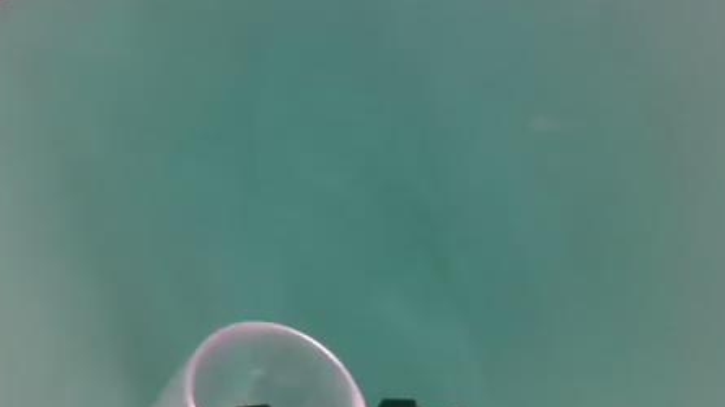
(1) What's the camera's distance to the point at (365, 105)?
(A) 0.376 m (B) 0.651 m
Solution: A
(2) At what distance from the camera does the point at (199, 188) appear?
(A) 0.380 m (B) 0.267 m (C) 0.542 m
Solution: A
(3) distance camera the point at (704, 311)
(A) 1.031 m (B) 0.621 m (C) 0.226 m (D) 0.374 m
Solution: D
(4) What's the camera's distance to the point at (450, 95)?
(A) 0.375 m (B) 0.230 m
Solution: A
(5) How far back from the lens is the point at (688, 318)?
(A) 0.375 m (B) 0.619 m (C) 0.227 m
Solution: A
